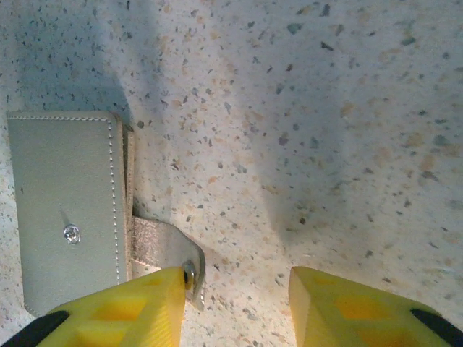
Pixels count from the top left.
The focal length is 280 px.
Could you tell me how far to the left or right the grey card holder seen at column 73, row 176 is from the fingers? Probably 7.0cm left.
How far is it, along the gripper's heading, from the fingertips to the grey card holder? It's 4.0cm.
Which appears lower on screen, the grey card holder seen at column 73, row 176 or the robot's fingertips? The robot's fingertips are lower in the photo.
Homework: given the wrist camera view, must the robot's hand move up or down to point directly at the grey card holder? In the picture, up.
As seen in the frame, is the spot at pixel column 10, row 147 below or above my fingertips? In the frame, the spot at pixel column 10, row 147 is above the fingertips.
